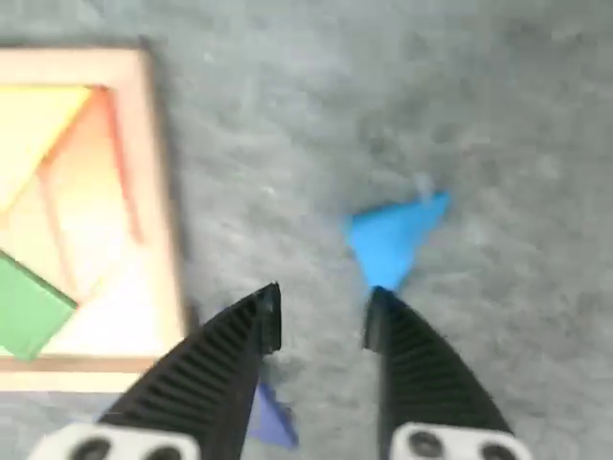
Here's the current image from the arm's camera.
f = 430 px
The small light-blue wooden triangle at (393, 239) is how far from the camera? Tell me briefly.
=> Somewhere near 143 millimetres.
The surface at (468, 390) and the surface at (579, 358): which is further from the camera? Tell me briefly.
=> The surface at (579, 358).
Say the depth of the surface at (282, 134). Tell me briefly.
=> 138 millimetres.
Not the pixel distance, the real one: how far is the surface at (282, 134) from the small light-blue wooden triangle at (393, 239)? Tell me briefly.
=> 50 millimetres or so.
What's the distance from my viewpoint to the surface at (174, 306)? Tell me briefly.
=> About 153 millimetres from the camera.
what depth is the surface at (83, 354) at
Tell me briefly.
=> Roughly 168 millimetres from the viewpoint.
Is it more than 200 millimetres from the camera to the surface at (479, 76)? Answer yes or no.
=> No.
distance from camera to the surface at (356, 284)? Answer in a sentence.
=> I'd estimate 157 millimetres.
